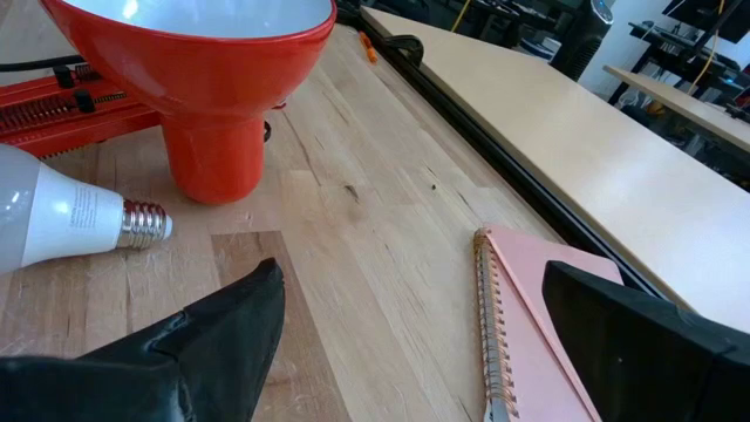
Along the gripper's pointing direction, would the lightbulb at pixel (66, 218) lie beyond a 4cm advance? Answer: Yes
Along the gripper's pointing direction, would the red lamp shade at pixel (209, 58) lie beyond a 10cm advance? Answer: No
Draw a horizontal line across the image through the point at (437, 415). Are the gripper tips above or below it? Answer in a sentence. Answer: The gripper tips appear above the point at (437, 415) in the image.
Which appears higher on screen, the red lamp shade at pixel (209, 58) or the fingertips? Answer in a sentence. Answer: In the picture, the red lamp shade at pixel (209, 58) appears higher than the fingertips.
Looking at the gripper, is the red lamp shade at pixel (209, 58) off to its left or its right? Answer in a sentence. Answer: To grasp the red lamp shade at pixel (209, 58), the jaws have to slide left.
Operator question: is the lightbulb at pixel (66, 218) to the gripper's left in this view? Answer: Yes
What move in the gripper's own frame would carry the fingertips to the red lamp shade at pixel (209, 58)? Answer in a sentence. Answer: The hand-frame displacement from the fingertips to the red lamp shade at pixel (209, 58) is 7.3cm to the left, 6.0cm up and 5.3cm forward.
